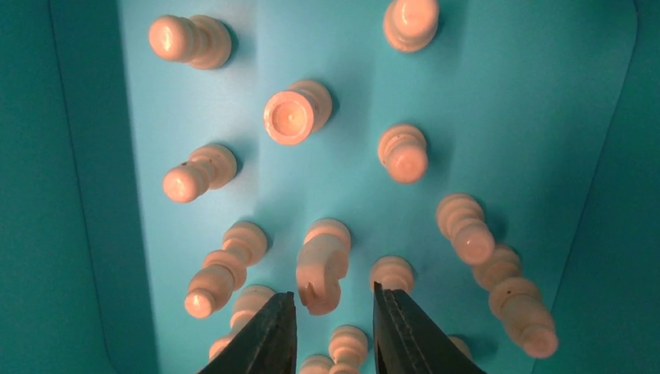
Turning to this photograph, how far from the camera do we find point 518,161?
0.114 meters

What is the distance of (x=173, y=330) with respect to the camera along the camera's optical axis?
154 mm

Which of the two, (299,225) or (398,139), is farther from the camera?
(299,225)

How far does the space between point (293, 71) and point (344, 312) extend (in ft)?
0.307

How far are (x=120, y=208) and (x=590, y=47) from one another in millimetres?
171

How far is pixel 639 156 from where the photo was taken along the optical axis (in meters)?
0.095

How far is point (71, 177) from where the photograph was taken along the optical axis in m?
0.133

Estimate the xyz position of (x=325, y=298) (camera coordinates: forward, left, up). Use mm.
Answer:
(96, 1, -30)

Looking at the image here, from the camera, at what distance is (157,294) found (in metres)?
0.149

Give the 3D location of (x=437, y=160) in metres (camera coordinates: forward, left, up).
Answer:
(0.117, -0.036, 0.009)

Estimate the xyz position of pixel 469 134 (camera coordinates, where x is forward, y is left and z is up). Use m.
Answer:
(0.114, -0.045, 0.017)

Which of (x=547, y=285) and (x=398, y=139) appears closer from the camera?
(x=398, y=139)

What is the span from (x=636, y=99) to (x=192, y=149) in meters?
0.140

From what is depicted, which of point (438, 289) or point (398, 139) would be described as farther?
point (438, 289)

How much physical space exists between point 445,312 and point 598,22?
0.352 ft

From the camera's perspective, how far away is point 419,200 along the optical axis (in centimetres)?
12.3

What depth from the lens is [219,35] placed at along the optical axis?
0.107 meters

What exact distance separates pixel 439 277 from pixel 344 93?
0.247 feet

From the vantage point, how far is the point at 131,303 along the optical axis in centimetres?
15.2

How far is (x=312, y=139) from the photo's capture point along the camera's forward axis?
0.395ft

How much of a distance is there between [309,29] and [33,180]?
10.4 cm
